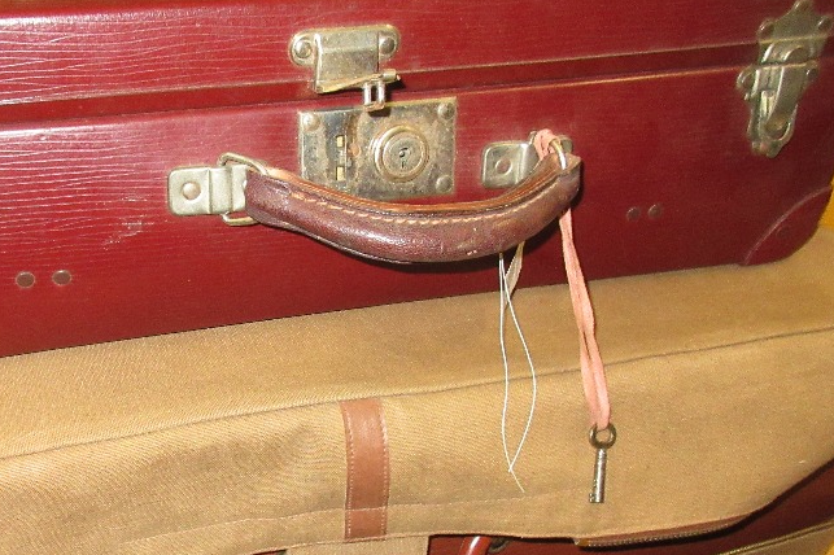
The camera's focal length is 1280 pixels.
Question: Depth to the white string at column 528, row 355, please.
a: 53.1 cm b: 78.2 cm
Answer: a

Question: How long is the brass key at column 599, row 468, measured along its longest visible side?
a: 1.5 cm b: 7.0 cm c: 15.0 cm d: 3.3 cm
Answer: d

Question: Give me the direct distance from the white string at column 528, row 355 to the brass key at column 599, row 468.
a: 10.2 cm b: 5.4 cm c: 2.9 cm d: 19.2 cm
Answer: b

